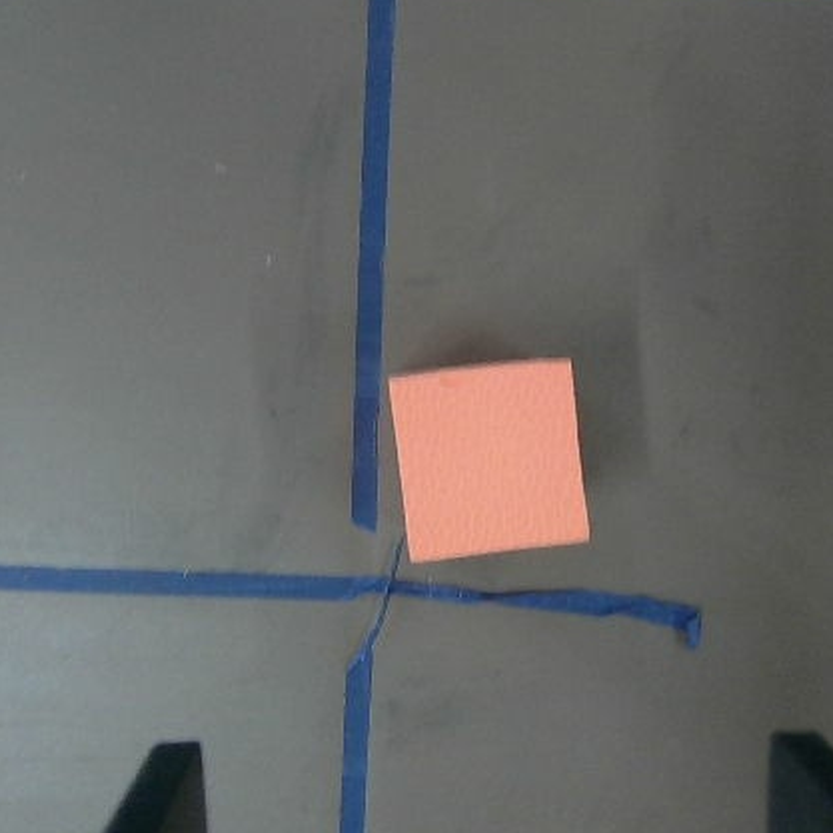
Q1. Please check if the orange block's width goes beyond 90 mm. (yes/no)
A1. no

